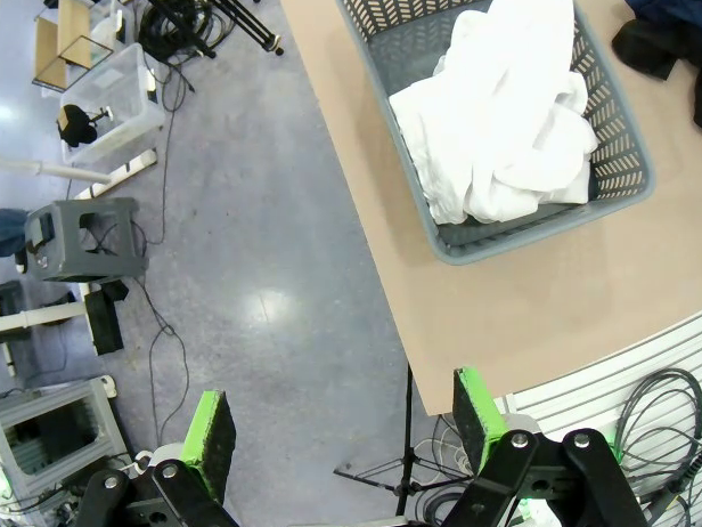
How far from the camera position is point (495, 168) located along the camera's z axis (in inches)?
13.35

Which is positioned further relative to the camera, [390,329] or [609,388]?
[390,329]

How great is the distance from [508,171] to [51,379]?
241.0cm

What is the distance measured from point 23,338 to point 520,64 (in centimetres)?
260.7

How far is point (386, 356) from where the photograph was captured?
1379mm

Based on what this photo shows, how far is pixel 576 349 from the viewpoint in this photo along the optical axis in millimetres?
436

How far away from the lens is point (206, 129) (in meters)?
1.479

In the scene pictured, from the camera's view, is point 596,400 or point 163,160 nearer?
point 596,400

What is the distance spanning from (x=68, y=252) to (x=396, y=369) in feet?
3.988

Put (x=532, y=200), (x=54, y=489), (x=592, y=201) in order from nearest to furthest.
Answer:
(x=532, y=200) < (x=592, y=201) < (x=54, y=489)

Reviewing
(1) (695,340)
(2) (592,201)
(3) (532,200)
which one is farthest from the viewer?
(1) (695,340)

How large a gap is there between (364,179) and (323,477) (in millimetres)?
1362

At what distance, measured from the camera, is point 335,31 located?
1.549 ft

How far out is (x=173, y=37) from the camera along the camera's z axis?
1.490m

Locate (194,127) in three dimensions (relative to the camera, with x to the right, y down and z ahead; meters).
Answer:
(-0.620, -0.540, 1.493)

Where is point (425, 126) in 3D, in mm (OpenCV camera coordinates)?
(70, -128, 367)

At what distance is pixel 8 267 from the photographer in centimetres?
185.3

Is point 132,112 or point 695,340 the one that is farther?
point 132,112

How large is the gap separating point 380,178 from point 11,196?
2.583 m

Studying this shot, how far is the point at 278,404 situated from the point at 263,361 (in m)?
0.176

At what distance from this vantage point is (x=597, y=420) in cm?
56.0

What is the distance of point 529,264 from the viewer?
44.3 centimetres

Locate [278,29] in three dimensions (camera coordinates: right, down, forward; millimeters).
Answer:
(-277, -900, 1392)
